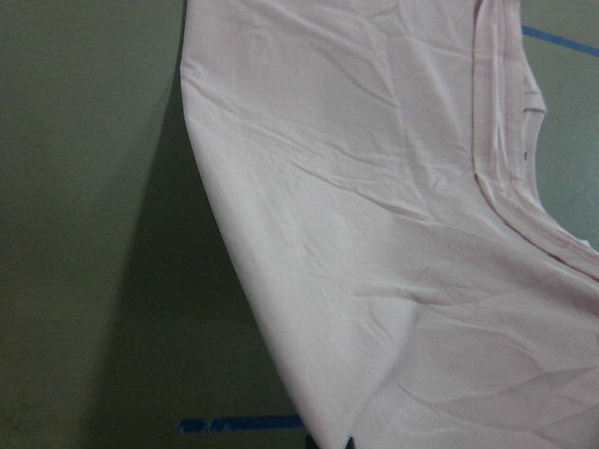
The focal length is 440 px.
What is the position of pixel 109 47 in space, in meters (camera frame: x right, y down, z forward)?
(-0.140, -0.132, 0.319)

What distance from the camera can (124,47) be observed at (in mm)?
322

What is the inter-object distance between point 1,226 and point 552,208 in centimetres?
47.1

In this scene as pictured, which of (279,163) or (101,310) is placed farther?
(279,163)

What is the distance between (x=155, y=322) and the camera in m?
0.311

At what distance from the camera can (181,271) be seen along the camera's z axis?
0.319 m

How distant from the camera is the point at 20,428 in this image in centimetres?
28.1

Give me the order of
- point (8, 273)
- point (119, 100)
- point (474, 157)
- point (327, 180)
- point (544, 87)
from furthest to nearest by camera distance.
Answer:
1. point (544, 87)
2. point (474, 157)
3. point (327, 180)
4. point (119, 100)
5. point (8, 273)

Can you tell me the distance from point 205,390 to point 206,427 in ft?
0.087

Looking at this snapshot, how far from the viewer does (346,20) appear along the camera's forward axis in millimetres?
382

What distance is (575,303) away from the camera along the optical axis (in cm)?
41.9

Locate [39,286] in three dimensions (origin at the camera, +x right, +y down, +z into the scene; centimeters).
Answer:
(-17.4, 4.0, 29.1)

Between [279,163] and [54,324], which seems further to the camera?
[279,163]

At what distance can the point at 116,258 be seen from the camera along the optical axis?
0.307m

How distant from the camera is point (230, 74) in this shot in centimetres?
34.4

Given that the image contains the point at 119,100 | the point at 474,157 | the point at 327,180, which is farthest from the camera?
the point at 474,157

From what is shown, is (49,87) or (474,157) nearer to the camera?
(49,87)

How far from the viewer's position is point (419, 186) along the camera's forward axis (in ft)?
1.269

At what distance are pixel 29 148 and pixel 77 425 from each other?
7.50 inches

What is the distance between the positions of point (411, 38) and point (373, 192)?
0.151 meters

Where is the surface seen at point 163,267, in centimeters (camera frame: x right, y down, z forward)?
(-9.9, 3.0, 31.5)

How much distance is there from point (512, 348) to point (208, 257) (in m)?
0.279

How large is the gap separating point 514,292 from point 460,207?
95 mm
